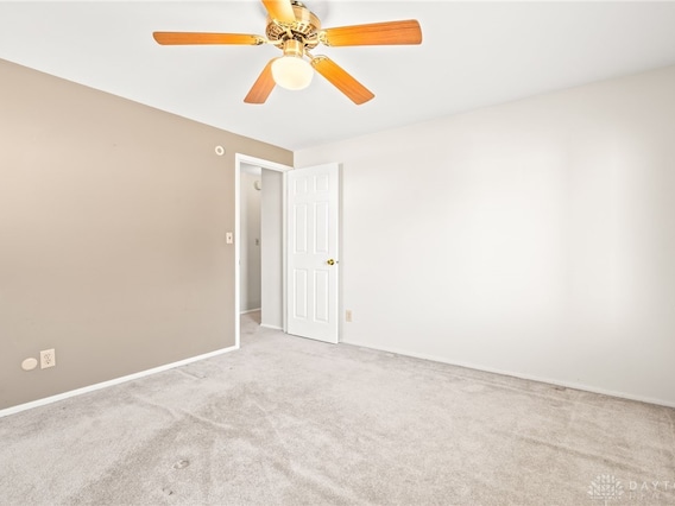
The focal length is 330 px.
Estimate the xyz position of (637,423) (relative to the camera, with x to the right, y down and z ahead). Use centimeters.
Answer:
(191, 108, 210)

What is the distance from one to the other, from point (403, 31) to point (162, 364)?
319cm

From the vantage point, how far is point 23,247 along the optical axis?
7.65 ft

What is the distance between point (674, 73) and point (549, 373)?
2.36 metres

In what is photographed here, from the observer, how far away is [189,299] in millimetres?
3297

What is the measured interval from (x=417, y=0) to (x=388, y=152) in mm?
1937

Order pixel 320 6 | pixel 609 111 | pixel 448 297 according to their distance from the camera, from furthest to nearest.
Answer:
pixel 448 297, pixel 609 111, pixel 320 6

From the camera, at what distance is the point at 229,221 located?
11.9 feet

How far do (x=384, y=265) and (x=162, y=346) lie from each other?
232cm

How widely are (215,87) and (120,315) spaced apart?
203cm

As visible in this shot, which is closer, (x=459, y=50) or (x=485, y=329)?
(x=459, y=50)

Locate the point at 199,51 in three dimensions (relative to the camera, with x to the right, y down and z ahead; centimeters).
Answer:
(-89, -130, 216)

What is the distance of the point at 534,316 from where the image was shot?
280 centimetres

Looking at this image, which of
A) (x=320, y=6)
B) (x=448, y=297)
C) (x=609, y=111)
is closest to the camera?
(x=320, y=6)

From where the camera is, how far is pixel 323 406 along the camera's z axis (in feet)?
7.72

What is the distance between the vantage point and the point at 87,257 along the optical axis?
2625 millimetres

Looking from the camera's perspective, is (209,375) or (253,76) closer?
(253,76)

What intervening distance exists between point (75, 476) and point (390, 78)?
120 inches

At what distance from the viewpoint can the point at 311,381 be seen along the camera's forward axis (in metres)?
2.79

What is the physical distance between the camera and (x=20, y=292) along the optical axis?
2.32 m

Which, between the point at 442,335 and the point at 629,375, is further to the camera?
the point at 442,335

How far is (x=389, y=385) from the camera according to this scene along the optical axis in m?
2.73

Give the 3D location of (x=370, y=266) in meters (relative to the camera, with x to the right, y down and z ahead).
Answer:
(0.37, 0.15, 3.77)
